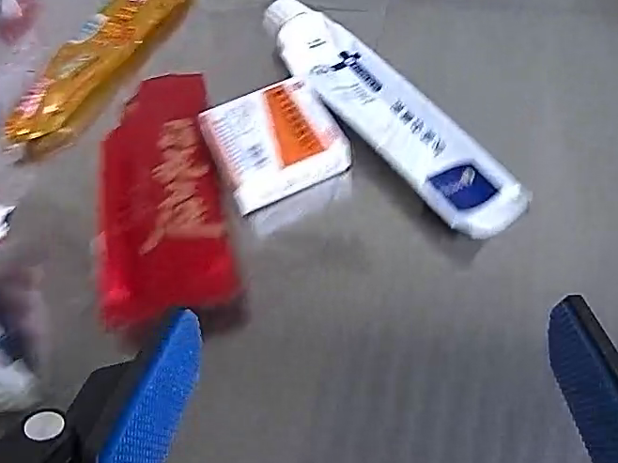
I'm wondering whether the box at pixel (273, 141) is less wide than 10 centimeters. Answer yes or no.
yes
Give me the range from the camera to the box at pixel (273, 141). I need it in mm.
about 237 millimeters
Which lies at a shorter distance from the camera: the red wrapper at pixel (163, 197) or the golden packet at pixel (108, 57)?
the red wrapper
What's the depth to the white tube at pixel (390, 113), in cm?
about 26.1 centimeters
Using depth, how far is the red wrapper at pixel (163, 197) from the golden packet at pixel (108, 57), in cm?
about 12.6 centimeters
